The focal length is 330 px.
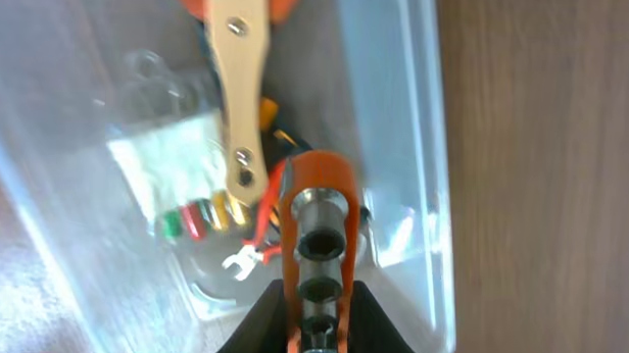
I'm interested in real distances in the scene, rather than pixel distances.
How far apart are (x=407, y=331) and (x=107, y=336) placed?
0.759 ft

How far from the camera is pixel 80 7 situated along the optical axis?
0.197m

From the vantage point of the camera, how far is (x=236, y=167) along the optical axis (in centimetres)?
19.7

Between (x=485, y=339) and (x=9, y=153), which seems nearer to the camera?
(x=9, y=153)

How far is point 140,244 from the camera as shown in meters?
0.246

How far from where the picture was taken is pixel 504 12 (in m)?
0.256

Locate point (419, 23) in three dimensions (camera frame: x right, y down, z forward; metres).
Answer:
(0.078, -0.113, 0.244)

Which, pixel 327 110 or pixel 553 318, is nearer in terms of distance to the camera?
pixel 327 110

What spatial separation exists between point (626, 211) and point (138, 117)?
46.3cm

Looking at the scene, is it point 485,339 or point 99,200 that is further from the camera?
point 485,339

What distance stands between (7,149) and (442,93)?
308 mm

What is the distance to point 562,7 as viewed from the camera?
0.871 ft

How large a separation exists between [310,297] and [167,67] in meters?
0.199

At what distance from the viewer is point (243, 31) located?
7.45 inches

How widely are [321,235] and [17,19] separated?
0.790 ft

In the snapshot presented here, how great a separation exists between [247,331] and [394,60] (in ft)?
0.751

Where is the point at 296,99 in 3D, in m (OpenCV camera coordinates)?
(-0.013, -0.056, 0.240)

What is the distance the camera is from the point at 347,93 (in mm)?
246

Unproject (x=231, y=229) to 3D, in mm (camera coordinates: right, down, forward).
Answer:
(-64, 41, 256)

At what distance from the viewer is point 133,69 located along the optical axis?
0.697 feet

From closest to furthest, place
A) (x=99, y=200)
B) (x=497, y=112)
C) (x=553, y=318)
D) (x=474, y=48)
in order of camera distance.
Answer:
(x=99, y=200)
(x=474, y=48)
(x=497, y=112)
(x=553, y=318)

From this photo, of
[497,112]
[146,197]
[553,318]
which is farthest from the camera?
[553,318]

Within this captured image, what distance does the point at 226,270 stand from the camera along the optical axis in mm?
266
